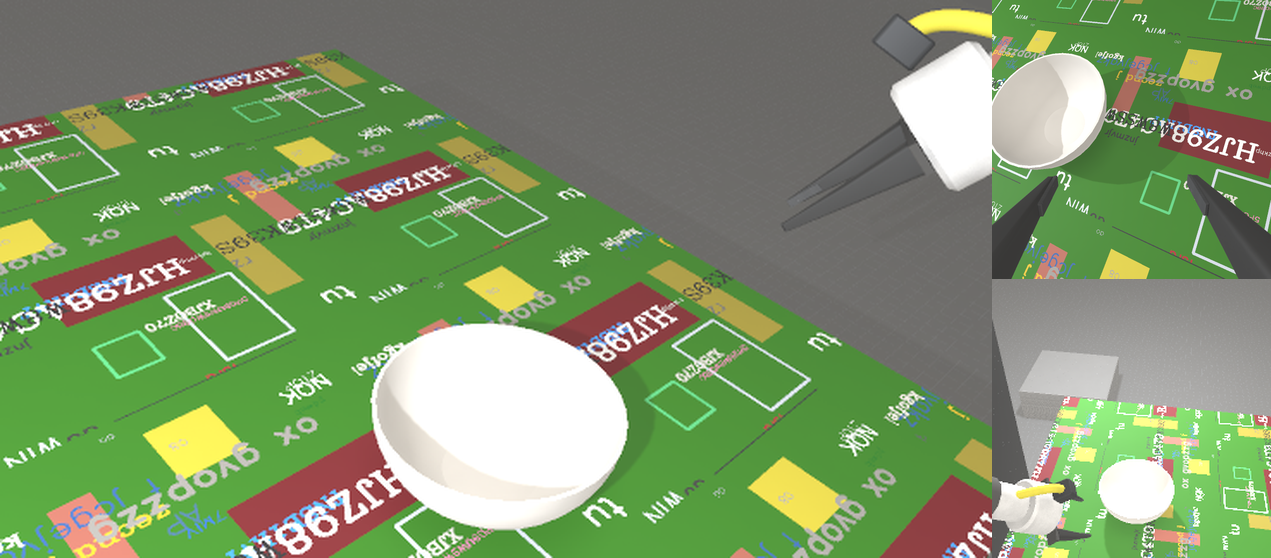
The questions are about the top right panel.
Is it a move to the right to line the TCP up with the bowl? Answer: No
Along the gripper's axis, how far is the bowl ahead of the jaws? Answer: 300 mm
